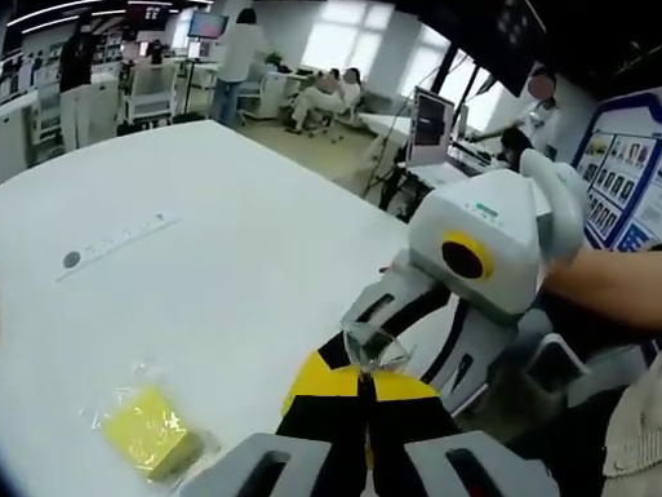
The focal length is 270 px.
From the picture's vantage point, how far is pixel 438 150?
2.852 ft

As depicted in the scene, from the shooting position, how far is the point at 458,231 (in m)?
0.102

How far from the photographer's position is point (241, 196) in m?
0.610

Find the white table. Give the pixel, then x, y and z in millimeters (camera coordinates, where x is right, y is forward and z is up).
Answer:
[231,291], at (-154, 399, -65)

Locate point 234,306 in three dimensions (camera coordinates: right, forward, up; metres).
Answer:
(-0.144, 0.379, -0.085)

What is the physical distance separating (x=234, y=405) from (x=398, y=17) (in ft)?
17.839

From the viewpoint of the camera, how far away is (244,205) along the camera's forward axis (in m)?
0.583

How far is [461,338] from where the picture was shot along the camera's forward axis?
13.7 centimetres

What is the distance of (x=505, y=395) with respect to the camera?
0.940 meters

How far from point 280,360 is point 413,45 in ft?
16.589

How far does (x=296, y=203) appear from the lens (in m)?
0.647

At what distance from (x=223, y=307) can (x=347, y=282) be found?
8.62 inches

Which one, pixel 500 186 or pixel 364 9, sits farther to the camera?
pixel 364 9

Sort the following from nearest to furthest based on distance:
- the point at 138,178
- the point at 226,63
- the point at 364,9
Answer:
the point at 138,178 < the point at 226,63 < the point at 364,9

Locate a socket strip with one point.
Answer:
(120, 242)

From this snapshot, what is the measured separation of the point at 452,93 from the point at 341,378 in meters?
4.841

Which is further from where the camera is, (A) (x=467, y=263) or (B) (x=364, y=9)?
(B) (x=364, y=9)

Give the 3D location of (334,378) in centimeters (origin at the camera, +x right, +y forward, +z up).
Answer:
(0.0, 9.5, -4.9)

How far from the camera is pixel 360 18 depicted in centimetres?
371.6
